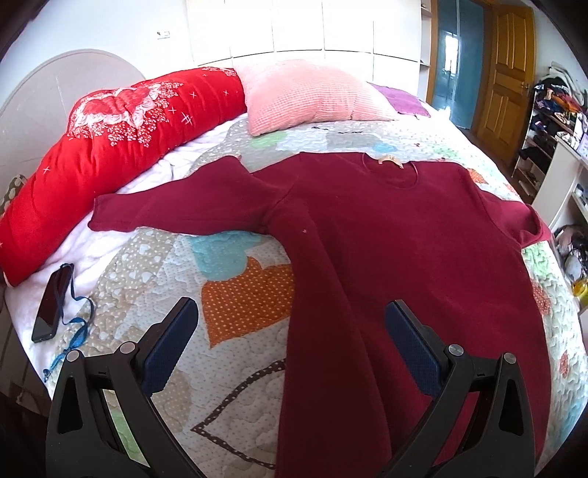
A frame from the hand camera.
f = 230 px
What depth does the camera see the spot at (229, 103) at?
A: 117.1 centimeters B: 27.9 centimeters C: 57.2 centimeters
C
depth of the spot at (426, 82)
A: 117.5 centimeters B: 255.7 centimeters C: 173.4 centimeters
C
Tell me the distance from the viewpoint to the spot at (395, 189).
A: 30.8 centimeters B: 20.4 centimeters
A
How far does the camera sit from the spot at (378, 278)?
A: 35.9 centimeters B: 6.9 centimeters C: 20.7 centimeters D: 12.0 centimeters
C
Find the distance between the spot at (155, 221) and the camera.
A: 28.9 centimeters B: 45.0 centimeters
A
